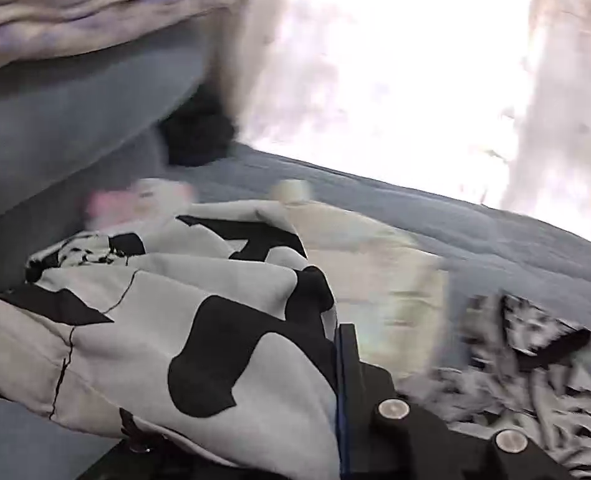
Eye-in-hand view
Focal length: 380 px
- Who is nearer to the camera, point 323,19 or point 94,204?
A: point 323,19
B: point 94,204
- B
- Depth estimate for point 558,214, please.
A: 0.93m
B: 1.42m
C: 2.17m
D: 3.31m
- B
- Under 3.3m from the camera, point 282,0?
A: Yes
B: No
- A
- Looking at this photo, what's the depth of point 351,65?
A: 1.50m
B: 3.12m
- A
